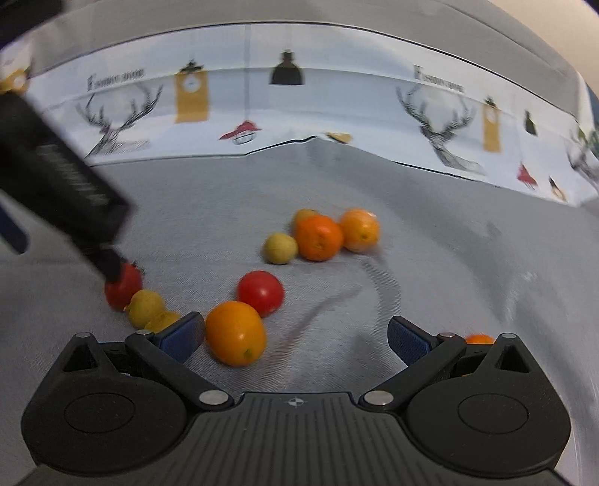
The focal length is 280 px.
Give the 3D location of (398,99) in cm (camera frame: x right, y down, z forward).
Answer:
(18.2, -27.2, 42.6)

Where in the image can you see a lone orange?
(479, 339)

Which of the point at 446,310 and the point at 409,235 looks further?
the point at 409,235

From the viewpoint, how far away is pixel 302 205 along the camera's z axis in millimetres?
266

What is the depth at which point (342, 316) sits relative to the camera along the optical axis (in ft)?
0.581

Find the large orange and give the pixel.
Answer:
(235, 338)

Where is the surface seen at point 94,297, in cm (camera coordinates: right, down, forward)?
(-14.9, 3.4, 16.5)

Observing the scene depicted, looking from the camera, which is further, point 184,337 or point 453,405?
point 184,337

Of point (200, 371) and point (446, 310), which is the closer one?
point (200, 371)

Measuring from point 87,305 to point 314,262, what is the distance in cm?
17.8

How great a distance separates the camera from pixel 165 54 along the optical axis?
353mm

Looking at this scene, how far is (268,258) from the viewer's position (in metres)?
0.212

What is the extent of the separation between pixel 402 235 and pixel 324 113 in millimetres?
295

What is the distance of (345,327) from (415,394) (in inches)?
4.43

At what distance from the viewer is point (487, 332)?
168 mm

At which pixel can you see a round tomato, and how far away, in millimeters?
[261,292], 170 millimeters

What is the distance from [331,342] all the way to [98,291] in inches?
6.70

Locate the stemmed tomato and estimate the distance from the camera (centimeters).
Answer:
[123,288], 15.9 centimeters

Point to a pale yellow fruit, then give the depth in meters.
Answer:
(280,248), 0.208 meters

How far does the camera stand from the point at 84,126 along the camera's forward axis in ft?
1.261

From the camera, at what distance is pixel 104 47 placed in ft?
1.033

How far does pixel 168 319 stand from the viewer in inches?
5.41
